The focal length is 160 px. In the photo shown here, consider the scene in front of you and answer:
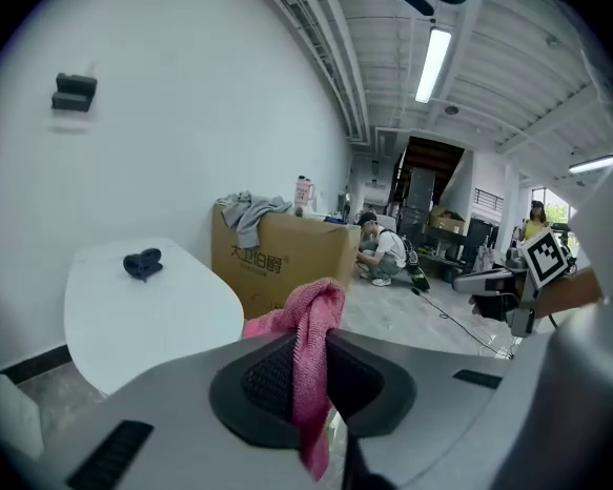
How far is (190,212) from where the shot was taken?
76.5 centimetres

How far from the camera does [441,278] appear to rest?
2382 mm

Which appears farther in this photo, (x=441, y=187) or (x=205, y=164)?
(x=441, y=187)

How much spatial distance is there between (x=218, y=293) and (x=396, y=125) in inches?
151.58

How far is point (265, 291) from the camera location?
78.6 centimetres

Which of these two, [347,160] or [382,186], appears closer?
[347,160]

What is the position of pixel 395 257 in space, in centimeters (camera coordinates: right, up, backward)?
(96.5, -12.4, -157.8)

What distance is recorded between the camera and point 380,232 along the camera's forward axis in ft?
5.58

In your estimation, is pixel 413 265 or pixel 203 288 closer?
pixel 203 288

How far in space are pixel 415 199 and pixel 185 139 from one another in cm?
349.4

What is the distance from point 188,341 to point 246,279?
660mm

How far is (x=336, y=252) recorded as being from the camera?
2.072ft

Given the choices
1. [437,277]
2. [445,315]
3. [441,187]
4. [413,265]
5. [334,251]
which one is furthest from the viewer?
[441,187]

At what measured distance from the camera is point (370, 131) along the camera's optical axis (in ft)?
9.25

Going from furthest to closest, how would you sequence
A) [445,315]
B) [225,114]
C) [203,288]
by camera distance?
[445,315], [225,114], [203,288]

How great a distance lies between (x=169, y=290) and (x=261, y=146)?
1.20 metres

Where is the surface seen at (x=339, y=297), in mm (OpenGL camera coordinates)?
(25, -39, -115)

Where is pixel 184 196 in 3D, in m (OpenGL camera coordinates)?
(-0.643, 0.266, -0.707)

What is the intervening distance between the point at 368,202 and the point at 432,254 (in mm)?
2286

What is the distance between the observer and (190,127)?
61.3 cm

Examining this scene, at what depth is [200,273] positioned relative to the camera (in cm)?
38.5

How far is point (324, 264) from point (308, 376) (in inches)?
22.92

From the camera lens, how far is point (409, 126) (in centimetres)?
237.9
